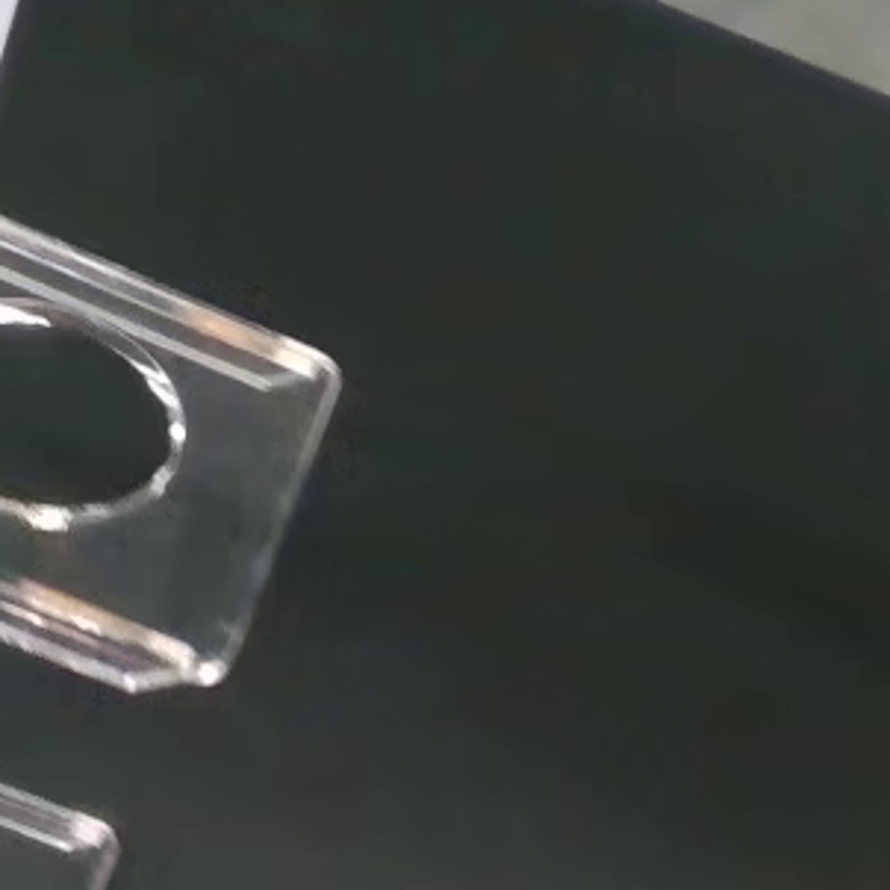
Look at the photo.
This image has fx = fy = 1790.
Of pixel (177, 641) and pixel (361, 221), pixel (177, 641) is higher.
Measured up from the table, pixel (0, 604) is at 179mm.
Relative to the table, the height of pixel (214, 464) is 187mm.
